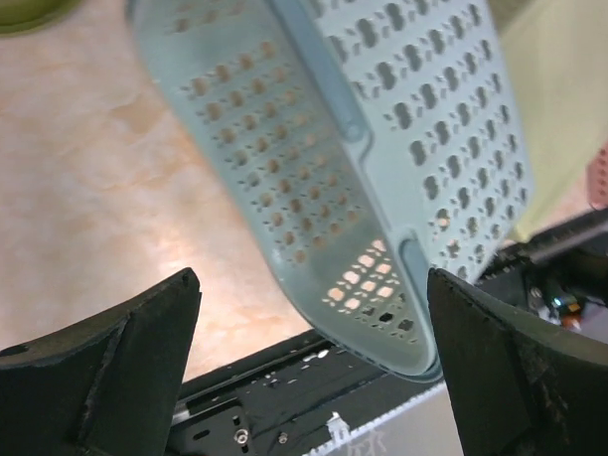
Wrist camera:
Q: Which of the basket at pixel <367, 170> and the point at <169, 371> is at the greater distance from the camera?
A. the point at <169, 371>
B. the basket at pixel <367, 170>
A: B. the basket at pixel <367, 170>
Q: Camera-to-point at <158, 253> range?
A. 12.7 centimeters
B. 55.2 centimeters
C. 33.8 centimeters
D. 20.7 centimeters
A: C. 33.8 centimeters
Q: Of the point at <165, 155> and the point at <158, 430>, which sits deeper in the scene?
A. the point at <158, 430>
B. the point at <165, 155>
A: B. the point at <165, 155>
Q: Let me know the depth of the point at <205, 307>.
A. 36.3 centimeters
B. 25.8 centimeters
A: A. 36.3 centimeters
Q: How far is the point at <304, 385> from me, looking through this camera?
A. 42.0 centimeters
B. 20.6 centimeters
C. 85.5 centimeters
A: A. 42.0 centimeters
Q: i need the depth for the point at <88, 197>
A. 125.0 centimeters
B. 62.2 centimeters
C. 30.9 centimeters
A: C. 30.9 centimeters
